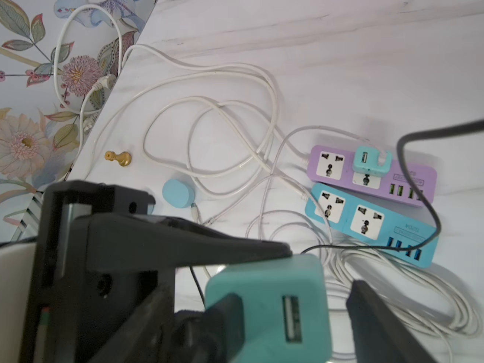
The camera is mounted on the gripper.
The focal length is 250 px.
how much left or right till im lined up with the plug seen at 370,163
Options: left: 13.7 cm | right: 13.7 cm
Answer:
right: 13.7 cm
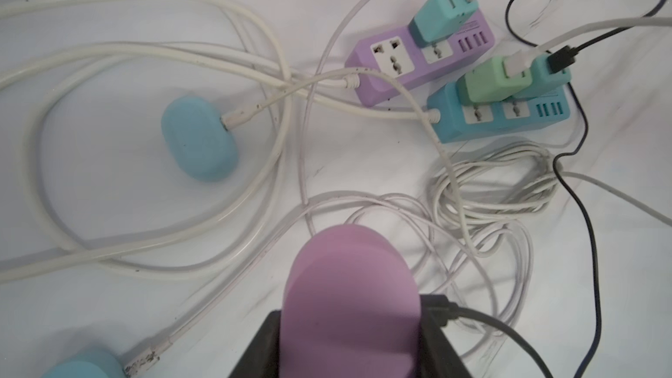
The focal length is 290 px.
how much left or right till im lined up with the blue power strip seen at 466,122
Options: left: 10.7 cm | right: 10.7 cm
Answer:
right: 10.7 cm
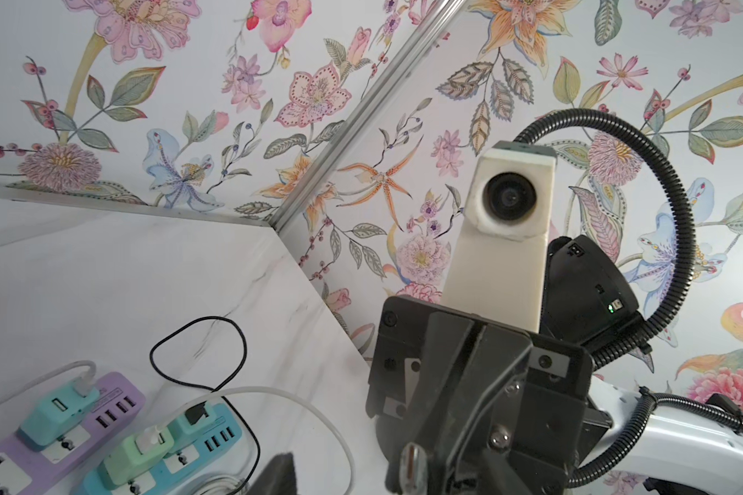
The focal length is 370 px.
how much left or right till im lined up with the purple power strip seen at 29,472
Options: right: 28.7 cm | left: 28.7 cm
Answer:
left: 28.7 cm
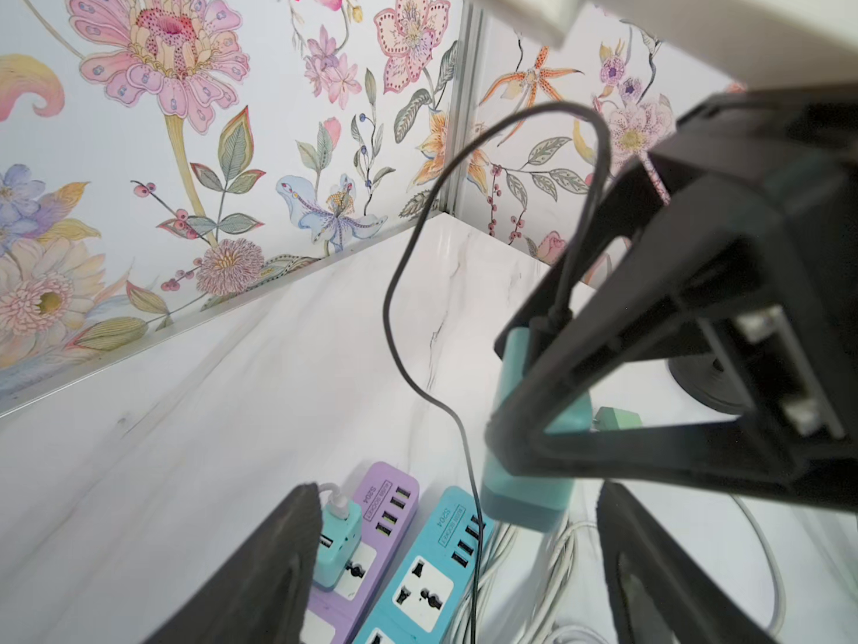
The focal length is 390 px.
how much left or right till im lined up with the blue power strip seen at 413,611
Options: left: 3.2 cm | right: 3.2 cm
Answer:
left: 3.2 cm
